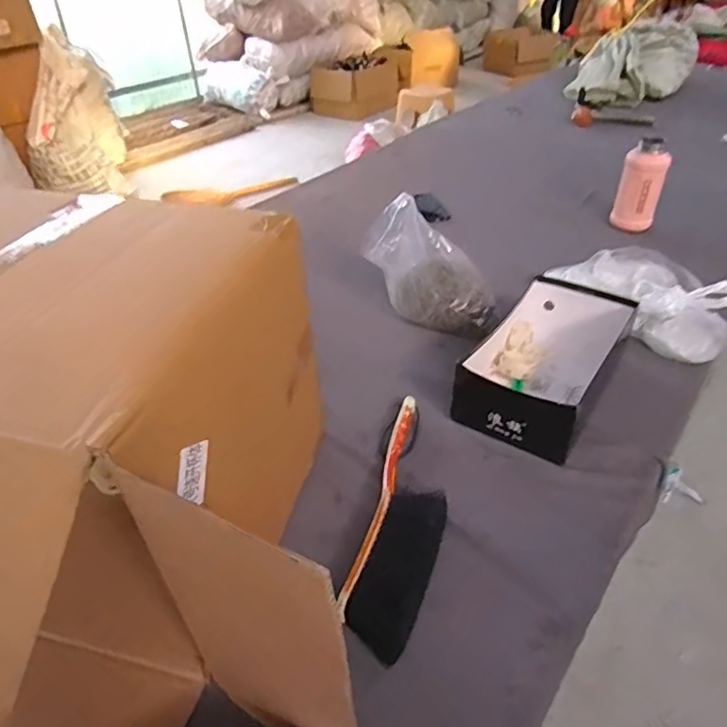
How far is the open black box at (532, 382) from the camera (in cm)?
88.4
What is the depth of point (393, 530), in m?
0.671
